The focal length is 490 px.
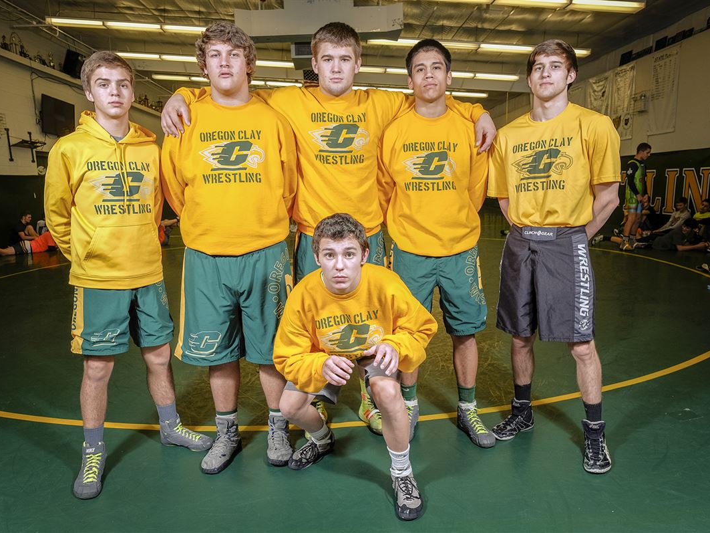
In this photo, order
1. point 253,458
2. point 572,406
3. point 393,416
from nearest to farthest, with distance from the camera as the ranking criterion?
point 393,416, point 253,458, point 572,406

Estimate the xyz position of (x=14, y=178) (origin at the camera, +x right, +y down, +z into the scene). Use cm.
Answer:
(-862, -223, 1215)

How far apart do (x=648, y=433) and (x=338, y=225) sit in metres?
2.31

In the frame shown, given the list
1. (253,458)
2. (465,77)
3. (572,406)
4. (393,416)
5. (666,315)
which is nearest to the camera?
(393,416)

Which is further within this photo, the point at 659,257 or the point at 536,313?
the point at 659,257

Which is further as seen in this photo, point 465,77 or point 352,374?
point 465,77

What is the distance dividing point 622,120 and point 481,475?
53.3 ft

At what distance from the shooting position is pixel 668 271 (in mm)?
8039

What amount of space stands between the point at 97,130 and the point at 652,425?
365cm

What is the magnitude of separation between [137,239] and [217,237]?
1.42 ft

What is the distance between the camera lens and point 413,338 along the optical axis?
238 centimetres

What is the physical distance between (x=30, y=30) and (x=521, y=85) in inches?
606

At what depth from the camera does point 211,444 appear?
2880mm

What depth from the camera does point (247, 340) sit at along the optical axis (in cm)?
273

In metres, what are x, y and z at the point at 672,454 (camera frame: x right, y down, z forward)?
(1.76, 1.04, 2.74)

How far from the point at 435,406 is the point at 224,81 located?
8.16ft

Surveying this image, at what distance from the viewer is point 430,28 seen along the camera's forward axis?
45.5 ft

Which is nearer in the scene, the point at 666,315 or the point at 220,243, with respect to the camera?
the point at 220,243

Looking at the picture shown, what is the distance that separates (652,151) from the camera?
14263 mm

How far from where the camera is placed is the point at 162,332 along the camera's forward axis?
108 inches

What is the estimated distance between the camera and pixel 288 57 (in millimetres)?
17097

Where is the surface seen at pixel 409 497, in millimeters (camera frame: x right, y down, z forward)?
(253, 1081, 2291)

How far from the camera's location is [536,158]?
2693mm
